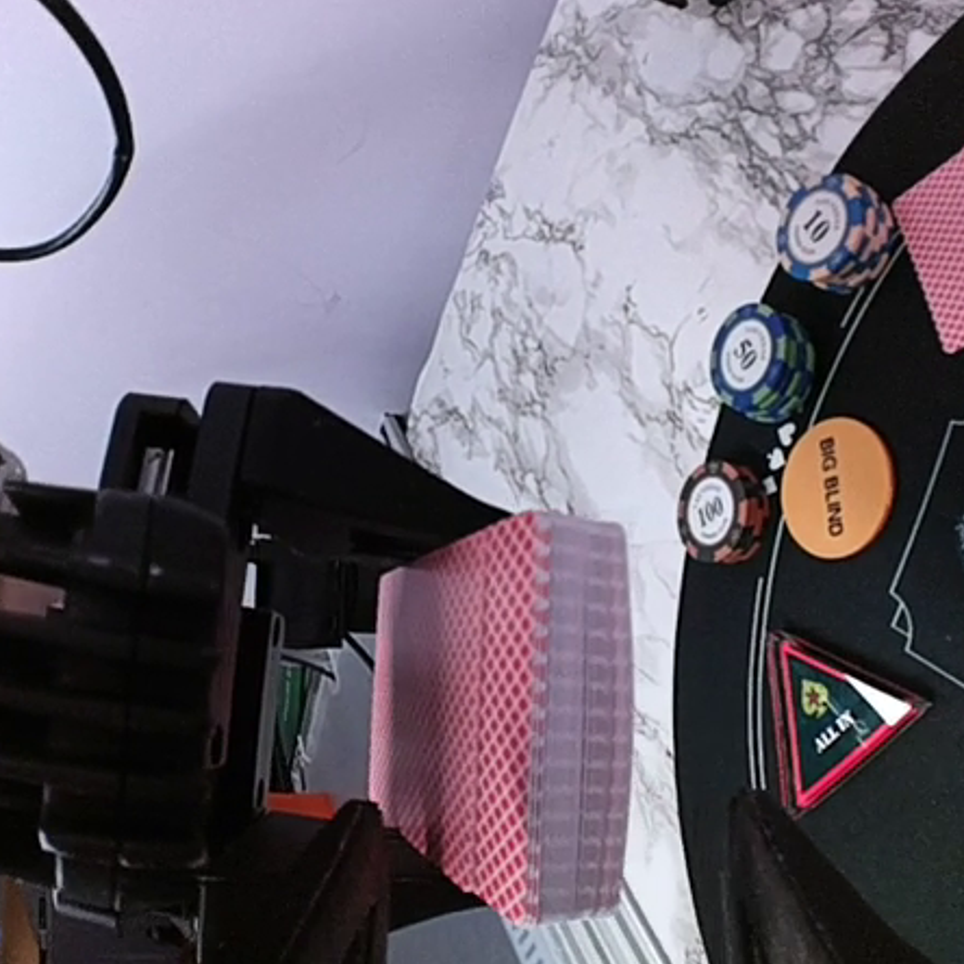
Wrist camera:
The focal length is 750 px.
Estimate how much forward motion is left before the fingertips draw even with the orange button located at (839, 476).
Roughly 156 mm ahead of the tips.
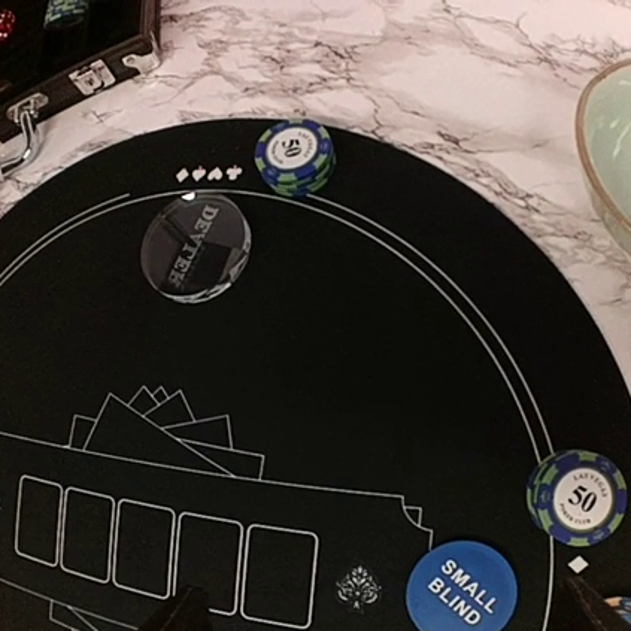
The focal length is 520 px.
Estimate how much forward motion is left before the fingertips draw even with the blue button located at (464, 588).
Roughly 79 mm ahead of the tips.
